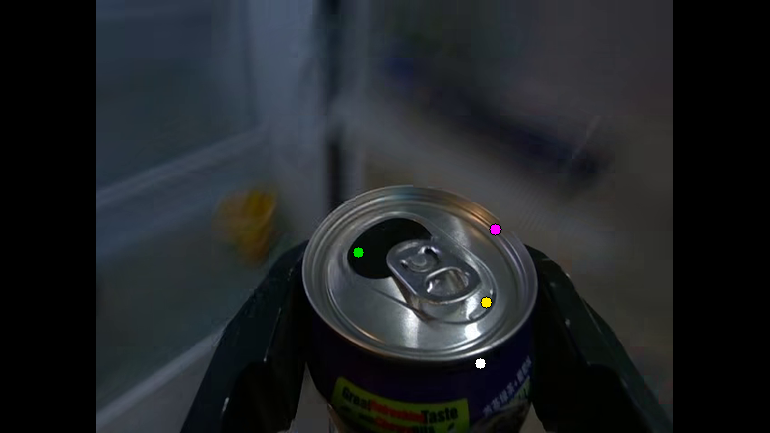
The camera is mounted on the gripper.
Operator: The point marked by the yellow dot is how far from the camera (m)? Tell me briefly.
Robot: Approximately 0.072 m.
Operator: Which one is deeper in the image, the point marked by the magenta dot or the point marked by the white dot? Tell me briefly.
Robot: The point marked by the magenta dot is the farther one.
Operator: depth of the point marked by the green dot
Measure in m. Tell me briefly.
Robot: Estimated at 0.082 m.
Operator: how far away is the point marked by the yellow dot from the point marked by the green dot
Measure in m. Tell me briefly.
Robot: Straight line: 0.029 m.
